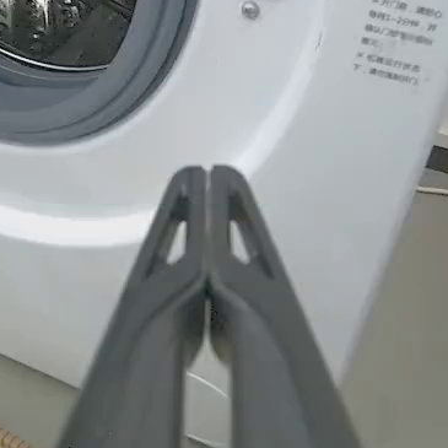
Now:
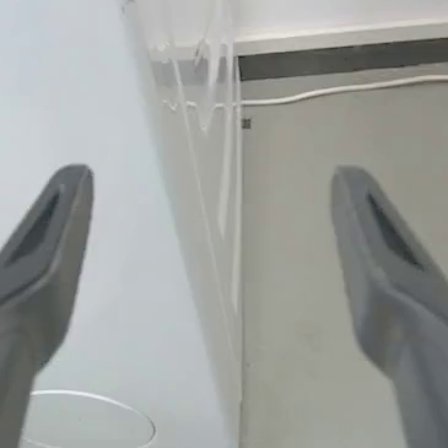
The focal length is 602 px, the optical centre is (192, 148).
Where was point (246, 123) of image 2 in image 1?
hidden
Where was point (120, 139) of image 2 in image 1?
[367, 223]
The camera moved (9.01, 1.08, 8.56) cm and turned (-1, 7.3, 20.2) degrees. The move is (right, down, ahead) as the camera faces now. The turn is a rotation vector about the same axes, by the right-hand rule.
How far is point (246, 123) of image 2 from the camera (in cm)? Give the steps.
Match in image 1: hidden, so can't triangulate
Estimated depth ≈ 81.0 cm
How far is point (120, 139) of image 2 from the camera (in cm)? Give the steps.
Match in image 1: (367, 223)
Lens distortion: small
Without the rotation = (367, 223) rotated by (1, -7.3, -20.2) degrees = (300, 161)
Shift in x = 300 - 120 = 180 px
Pixels from centre = 300 - 192 = 108 px
Depth = (focal length · move right - pixels from centre · move ahead) / shift = (602 · 9.01 - 108 · 8.56) / 180 = (5424.02 - 924.48) / 180 = 4499.54 / 180 = 25.0 cm
